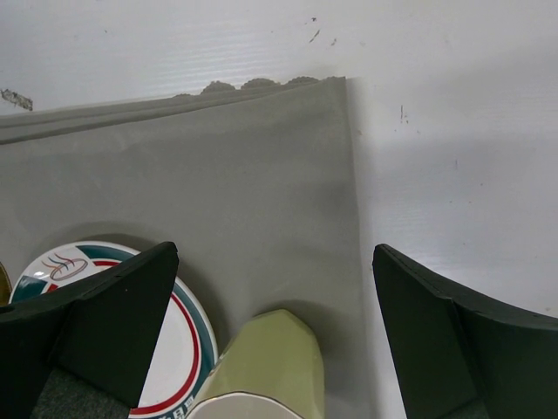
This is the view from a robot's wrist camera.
Determine whether the plate at (185, 355) is within 100 millimetres of the end-effector fingertips. Yes or no?
No.
